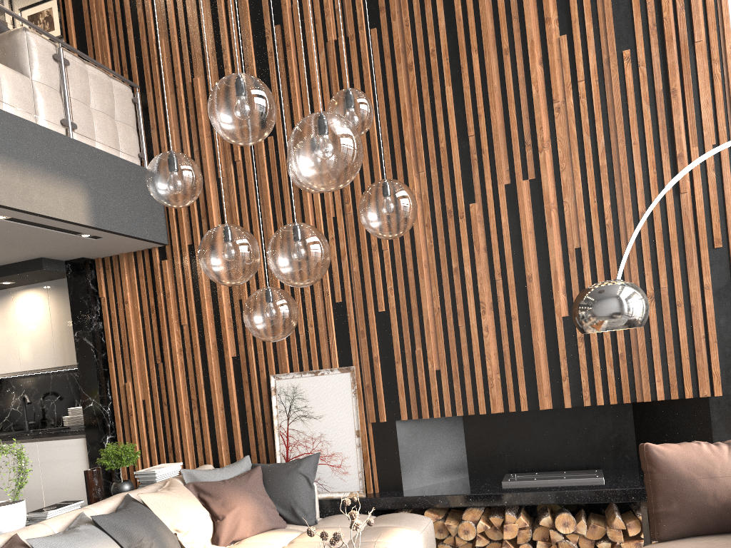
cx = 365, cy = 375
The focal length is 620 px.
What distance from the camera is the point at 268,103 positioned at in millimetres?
1983

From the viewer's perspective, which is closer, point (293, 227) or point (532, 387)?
point (293, 227)

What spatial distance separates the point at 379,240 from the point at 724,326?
2424 millimetres

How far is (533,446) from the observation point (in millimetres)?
4894

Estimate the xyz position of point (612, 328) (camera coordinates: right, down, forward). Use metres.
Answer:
(1.05, -0.20, 2.64)

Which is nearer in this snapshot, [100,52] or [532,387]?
[532,387]

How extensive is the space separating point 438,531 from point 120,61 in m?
4.72

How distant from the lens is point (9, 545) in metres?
2.99

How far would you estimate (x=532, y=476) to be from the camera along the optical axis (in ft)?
15.4

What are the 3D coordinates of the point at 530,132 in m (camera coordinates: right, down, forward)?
(1.15, -1.69, 4.35)

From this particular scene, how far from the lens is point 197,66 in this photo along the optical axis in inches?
201

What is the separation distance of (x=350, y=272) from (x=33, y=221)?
221 cm

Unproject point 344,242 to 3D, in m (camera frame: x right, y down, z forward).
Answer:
(-0.16, -1.02, 4.80)

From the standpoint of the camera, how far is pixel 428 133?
14.9 feet

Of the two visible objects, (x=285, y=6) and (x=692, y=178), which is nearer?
(x=692, y=178)

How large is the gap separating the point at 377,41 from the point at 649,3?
1.85 metres

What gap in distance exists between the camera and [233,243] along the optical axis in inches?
91.6

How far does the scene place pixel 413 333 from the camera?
15.4 feet

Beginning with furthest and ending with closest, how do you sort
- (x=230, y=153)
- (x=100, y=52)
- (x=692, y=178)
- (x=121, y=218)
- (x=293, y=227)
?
(x=100, y=52)
(x=230, y=153)
(x=121, y=218)
(x=692, y=178)
(x=293, y=227)

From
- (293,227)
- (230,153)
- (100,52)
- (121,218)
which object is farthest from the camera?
(100,52)

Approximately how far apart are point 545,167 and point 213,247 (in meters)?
2.84

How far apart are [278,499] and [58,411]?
321cm

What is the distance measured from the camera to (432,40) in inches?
177
